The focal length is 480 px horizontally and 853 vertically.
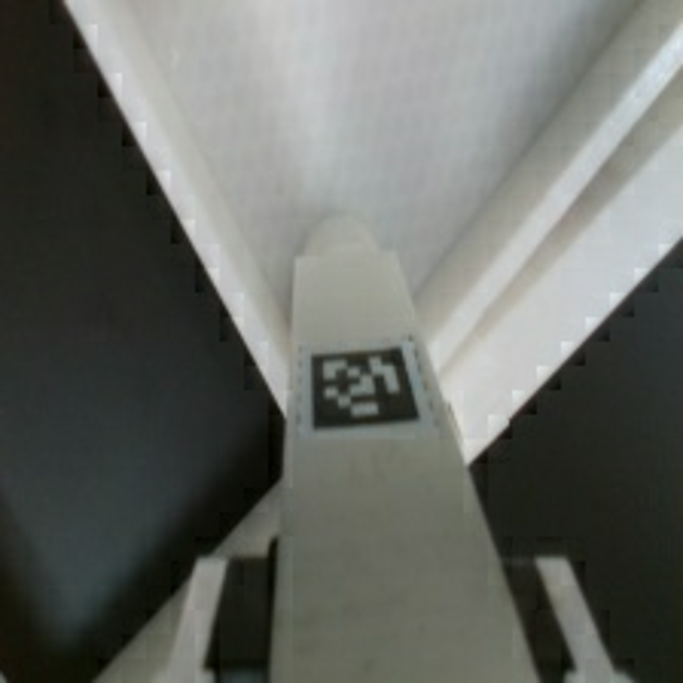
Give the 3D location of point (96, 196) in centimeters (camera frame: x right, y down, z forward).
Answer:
(-8.6, -2.7, 16.6)

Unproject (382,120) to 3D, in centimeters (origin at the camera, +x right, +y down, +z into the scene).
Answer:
(1.3, -4.3, 16.9)

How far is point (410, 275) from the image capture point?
18.1 centimetres

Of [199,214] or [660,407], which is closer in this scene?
[199,214]

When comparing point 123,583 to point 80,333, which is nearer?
point 80,333

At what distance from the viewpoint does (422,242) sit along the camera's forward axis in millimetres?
179

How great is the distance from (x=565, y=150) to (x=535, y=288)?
2.7cm

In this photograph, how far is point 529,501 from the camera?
0.690ft

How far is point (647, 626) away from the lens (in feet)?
0.761

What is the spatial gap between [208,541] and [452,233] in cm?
11.9

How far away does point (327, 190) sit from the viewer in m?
0.172

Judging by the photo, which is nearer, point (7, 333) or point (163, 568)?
point (7, 333)

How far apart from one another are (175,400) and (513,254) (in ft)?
0.414

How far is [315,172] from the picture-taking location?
17.0 cm

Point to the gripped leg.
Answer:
(373, 458)

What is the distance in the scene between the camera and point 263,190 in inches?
6.66

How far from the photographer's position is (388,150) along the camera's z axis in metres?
0.171

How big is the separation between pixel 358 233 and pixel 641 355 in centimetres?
12.5
